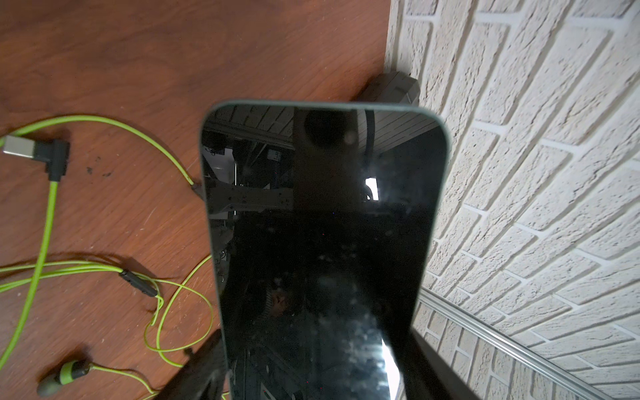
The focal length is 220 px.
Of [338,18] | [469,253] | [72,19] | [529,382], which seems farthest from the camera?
[529,382]

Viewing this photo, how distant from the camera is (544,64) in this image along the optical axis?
0.29 m

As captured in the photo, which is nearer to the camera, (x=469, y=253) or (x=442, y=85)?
(x=442, y=85)

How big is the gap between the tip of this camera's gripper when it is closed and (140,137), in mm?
153

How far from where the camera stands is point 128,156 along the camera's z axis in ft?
0.47

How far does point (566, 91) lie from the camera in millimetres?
289

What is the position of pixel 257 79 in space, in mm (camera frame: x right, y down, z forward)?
(-51, -104, 197)

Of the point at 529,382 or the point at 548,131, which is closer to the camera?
the point at 548,131

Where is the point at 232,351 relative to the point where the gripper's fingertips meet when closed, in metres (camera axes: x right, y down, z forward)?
(-0.028, -0.004, -0.019)

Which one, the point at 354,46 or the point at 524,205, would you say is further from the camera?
the point at 524,205

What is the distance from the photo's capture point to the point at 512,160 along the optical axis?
0.38 m

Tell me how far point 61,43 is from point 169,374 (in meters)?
0.29

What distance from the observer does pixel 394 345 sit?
72 millimetres

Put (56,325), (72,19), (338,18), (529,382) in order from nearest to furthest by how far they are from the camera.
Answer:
(72,19) → (56,325) → (338,18) → (529,382)

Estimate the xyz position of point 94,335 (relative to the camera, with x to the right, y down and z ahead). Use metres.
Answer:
(-0.164, 0.090, 0.165)

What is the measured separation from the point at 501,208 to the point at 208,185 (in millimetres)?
545

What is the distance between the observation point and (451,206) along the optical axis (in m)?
0.51

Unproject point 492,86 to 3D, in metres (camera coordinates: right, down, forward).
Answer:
(0.262, -0.165, 0.330)

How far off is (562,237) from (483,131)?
23.8 cm

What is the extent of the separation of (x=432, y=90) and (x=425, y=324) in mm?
676

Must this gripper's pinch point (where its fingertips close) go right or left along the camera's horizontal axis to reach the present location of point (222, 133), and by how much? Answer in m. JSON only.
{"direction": "left", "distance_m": 0.024}

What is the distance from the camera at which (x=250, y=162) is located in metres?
0.06

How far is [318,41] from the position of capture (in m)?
0.24

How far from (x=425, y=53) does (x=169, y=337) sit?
49.5cm

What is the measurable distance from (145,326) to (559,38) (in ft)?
1.74

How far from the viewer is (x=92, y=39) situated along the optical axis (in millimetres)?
112

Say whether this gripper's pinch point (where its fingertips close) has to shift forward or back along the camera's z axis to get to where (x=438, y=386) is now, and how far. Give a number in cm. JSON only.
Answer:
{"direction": "back", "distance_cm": 3.1}
